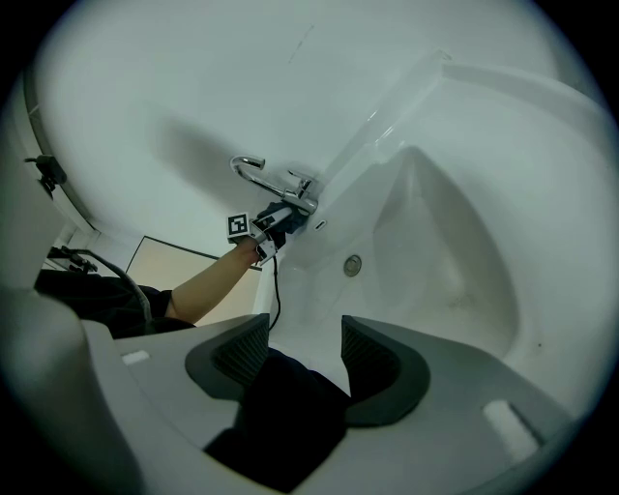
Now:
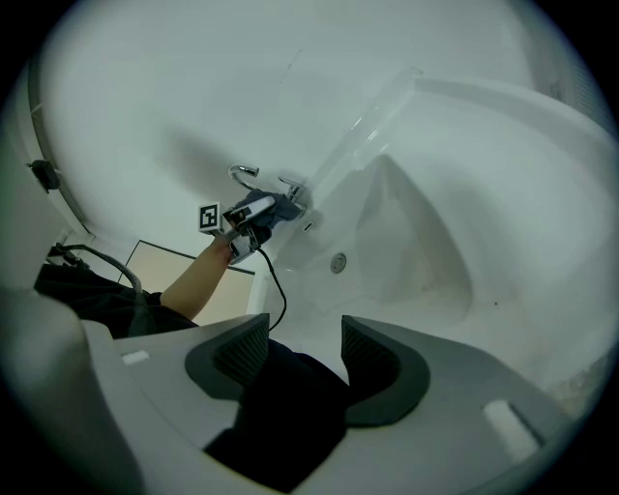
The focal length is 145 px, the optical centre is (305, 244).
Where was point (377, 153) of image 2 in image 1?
[404, 144]
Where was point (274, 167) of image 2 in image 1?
[282, 159]
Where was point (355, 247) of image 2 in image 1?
[372, 248]
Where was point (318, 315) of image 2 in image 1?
[329, 320]
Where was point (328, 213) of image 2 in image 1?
[343, 210]
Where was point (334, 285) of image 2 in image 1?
[347, 289]
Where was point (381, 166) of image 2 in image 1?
[408, 159]
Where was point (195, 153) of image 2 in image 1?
[196, 145]
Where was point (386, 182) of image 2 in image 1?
[411, 177]
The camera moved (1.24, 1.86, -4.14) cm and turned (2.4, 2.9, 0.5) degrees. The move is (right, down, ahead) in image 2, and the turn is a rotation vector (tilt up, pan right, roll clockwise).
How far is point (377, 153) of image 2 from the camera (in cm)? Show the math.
In image 1: (404, 144)
Lens distortion: too large to triangulate
Depth by eye ≈ 26.7 cm
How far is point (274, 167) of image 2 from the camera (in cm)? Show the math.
In image 1: (282, 159)
Lens distortion: too large to triangulate
Depth by eye ≈ 42.7 cm
